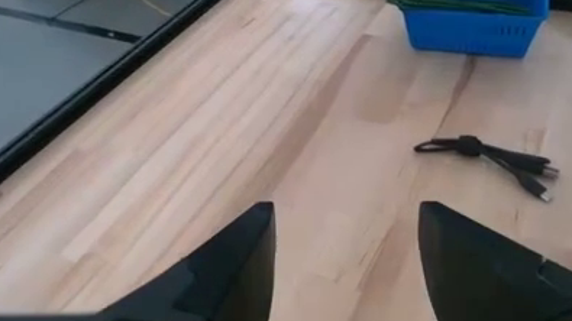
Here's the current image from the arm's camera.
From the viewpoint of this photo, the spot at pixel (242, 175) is 44.3 cm away.
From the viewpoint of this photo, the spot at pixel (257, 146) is 46.8 cm away.
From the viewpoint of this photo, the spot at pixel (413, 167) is 41.7 cm away.
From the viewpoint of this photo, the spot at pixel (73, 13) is 270.8 cm away.
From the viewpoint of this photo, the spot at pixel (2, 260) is 41.6 cm away.
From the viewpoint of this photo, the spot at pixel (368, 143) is 44.7 cm away.
